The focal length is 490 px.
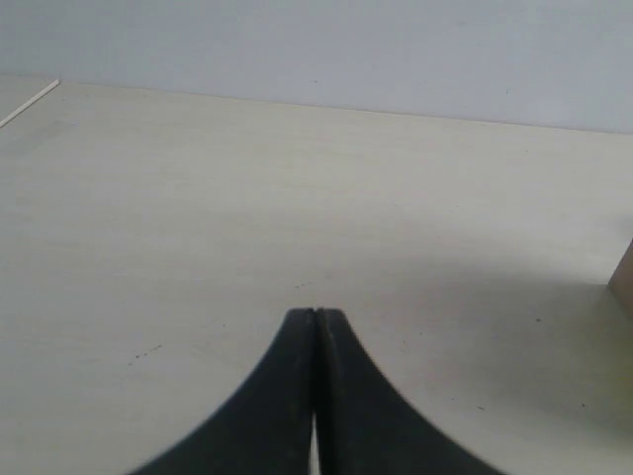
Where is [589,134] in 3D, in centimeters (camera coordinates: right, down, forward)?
(36.3, -10.7, 65.0)

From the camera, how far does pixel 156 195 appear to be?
45.4 cm

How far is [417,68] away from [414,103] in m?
0.046

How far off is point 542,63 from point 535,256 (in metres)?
0.305

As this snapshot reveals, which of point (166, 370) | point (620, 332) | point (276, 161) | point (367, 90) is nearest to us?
point (166, 370)

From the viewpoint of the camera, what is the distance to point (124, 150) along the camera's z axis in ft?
1.689

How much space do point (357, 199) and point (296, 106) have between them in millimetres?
223

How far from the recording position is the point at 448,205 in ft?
1.575

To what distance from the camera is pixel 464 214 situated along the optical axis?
47.0cm

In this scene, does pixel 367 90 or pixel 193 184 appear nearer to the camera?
pixel 193 184

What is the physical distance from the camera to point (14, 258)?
1.225 ft

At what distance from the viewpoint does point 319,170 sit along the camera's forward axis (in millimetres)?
514

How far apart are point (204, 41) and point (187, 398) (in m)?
0.462

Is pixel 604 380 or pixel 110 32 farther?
pixel 110 32

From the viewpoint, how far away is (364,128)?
609mm

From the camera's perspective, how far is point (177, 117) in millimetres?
590

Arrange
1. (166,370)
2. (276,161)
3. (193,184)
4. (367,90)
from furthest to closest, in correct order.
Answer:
(367,90) > (276,161) > (193,184) > (166,370)

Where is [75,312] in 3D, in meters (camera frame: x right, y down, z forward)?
(-0.164, 0.066, 0.336)

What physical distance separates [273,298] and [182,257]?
0.277 ft

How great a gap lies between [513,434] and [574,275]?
176 millimetres

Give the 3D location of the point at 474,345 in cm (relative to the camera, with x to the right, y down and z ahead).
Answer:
(11.0, 9.0, 33.9)

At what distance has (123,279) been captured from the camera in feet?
1.196
